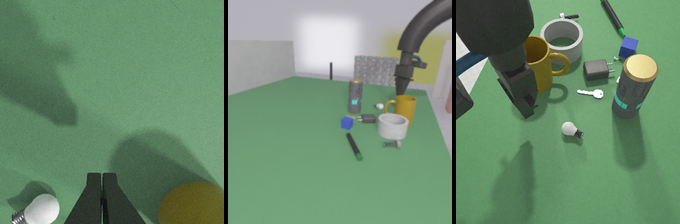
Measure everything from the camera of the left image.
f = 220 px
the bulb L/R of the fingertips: left
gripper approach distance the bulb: 3 cm
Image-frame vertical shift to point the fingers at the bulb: down
